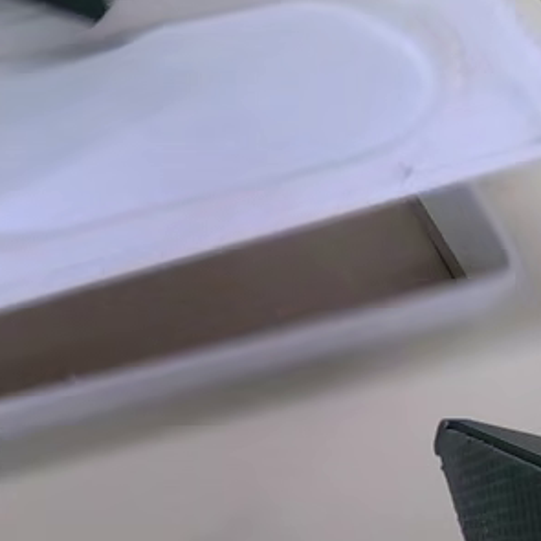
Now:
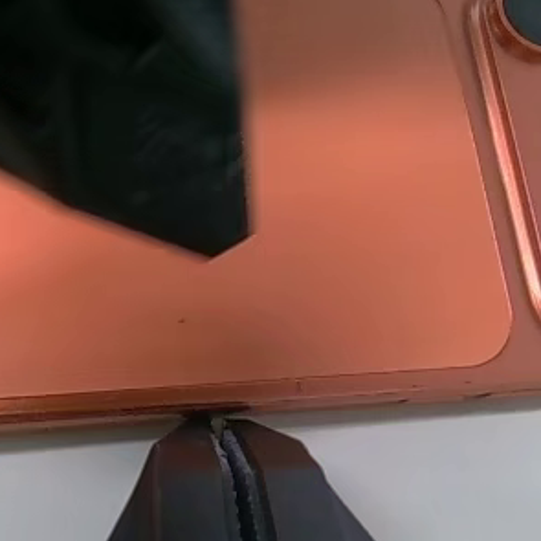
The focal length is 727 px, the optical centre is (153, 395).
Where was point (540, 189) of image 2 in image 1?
out of view
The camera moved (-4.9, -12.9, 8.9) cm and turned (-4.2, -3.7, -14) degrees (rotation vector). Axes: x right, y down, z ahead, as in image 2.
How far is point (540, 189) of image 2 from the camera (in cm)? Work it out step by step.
Same point in image 1: out of view, so can't triangulate
Depth ≈ 11.1 cm
